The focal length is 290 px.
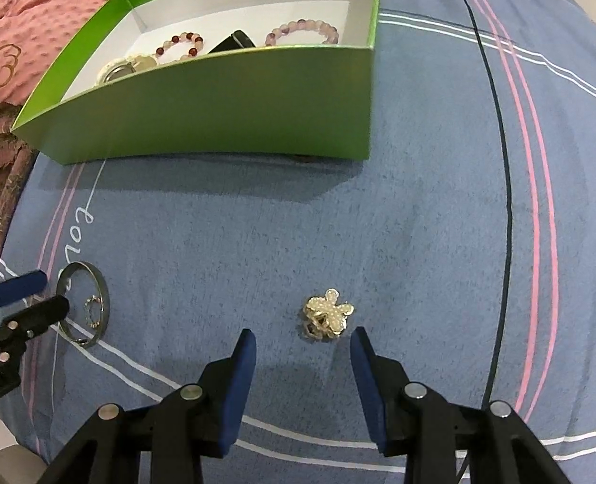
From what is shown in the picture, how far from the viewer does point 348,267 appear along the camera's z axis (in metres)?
0.140

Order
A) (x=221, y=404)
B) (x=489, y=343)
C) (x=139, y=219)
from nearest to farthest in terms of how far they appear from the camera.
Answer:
(x=221, y=404) → (x=489, y=343) → (x=139, y=219)

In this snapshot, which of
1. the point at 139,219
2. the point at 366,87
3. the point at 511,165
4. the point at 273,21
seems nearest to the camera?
the point at 366,87

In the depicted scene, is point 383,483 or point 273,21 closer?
point 383,483

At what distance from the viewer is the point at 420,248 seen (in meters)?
0.137

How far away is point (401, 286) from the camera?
13.3cm

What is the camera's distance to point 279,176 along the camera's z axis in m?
0.160

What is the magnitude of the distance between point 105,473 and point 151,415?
0.089 feet

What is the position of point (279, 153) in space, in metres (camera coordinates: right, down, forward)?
(-0.010, -0.049, 0.155)

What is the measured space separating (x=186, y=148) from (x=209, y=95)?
0.057 meters

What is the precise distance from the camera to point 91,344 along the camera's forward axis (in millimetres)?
152

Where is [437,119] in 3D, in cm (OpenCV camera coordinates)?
(8.5, -7.7, 15.5)

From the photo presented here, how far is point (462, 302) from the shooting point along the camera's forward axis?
12.6 centimetres

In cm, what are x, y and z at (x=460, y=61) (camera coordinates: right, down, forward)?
(12.2, -14.2, 16.7)

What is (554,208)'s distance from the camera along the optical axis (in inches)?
5.04

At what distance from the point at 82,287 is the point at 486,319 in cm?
25.2

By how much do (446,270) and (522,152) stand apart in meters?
0.101

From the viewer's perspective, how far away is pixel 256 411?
0.416ft

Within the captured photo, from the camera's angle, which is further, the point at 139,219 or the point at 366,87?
the point at 139,219

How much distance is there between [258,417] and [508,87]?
0.899 feet

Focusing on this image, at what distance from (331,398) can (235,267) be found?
8.2 cm

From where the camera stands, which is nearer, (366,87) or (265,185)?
(366,87)

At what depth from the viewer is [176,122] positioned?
137mm
